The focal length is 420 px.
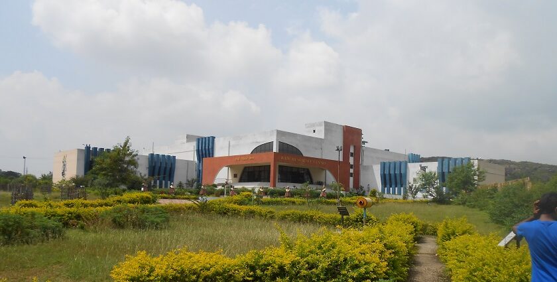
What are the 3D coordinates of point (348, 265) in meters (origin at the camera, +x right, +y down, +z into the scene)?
(0.86, 1.53, 5.14)

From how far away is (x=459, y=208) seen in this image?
20344 millimetres

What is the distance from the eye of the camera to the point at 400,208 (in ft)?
78.5

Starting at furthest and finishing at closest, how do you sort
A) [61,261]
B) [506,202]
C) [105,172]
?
1. [105,172]
2. [506,202]
3. [61,261]

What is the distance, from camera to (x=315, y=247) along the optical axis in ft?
17.6

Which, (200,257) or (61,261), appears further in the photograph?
(61,261)

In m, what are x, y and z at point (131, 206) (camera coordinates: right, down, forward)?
(-4.10, 1.83, 11.72)

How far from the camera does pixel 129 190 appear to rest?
33.4 m

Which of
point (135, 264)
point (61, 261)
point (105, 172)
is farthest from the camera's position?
point (105, 172)

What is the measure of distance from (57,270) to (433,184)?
39.0m

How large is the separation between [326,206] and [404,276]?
18480 mm

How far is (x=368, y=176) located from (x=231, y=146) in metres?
18.6

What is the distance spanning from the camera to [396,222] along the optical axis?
33.4 ft

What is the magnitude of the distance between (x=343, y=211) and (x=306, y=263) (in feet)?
24.0

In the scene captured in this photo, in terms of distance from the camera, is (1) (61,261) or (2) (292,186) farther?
(2) (292,186)

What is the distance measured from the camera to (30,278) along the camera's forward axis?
18.9 ft

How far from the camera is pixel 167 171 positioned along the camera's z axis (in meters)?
54.0

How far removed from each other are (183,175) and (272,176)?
1899 cm

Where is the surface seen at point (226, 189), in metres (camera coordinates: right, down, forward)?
(-4.62, 4.29, 37.22)

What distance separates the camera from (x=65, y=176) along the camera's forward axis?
49.3m

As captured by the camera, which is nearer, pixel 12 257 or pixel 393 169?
pixel 12 257

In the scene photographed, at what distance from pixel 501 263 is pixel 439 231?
4.52 m

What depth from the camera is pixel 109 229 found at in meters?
9.87
